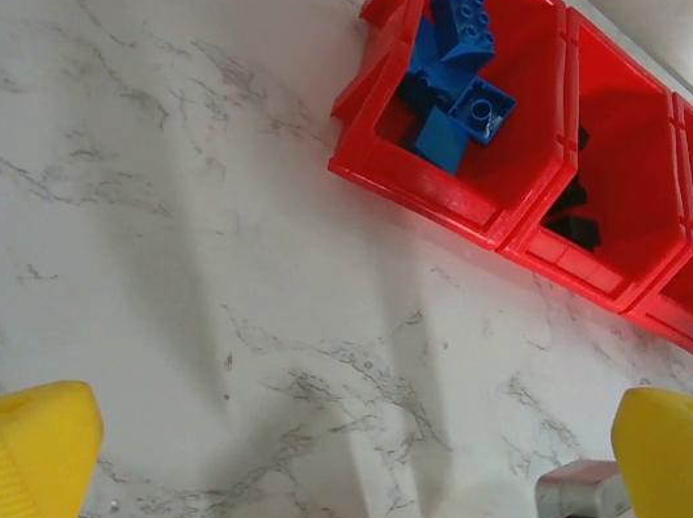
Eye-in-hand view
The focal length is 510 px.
how far the spot at (266, 217) from the spot at (435, 279)
I need it in inches. A rough figure will do. Answer in JSON.
Answer: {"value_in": 5}
delta depth the spot at (435, 279) vs the spot at (266, 217)? I need it in inches. A rough figure will do. Answer in JSON.
Answer: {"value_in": 2}
Is the spot at (642, 374) farther from the camera than the spot at (642, 476)? Answer in JSON.
Answer: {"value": true}
how far away is the spot at (600, 264) from the spot at (296, 377)
I need it in inches. A rough figure will do. Answer in JSON.
Answer: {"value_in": 9}
If you stretched a string from the spot at (642, 476) straight to the spot at (642, 374), how long would it be? I need it in inches. A rough figure will do. Answer in JSON.
Answer: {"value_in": 15}
distance from camera to the spot at (296, 377)? I need it in inches. A rough figure will do. Answer in JSON.
Answer: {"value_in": 10}
What's the z-distance of the spot at (600, 264) from the camera? I need it in inches. A rough figure will do. Answer in JSON.
Answer: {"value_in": 13}
